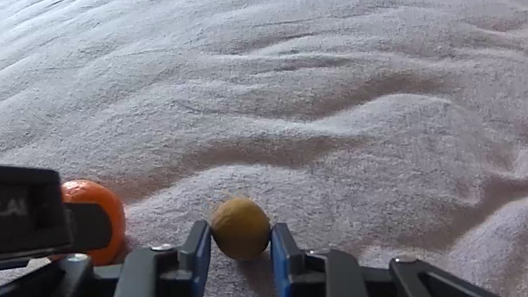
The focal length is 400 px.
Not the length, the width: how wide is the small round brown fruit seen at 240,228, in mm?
23
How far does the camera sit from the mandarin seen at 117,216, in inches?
7.0
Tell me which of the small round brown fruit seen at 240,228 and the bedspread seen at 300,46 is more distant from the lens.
bedspread
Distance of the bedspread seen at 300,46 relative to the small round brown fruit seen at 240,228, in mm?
224
